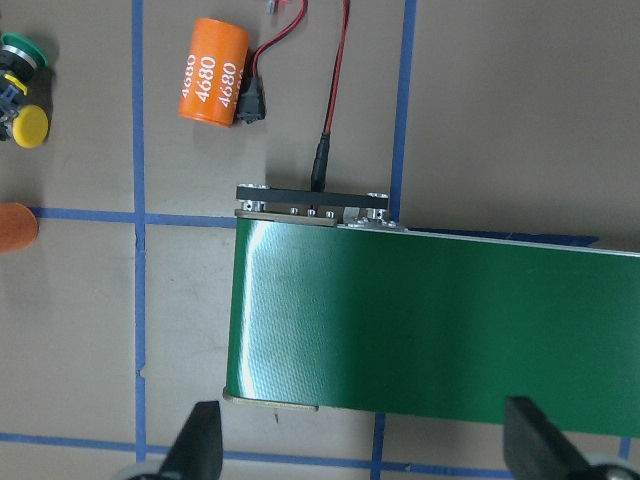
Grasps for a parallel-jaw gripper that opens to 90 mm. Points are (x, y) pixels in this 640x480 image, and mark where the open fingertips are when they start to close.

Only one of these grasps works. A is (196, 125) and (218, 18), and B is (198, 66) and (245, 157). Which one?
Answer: A

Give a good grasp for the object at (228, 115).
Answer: [[173, 53], [262, 81]]

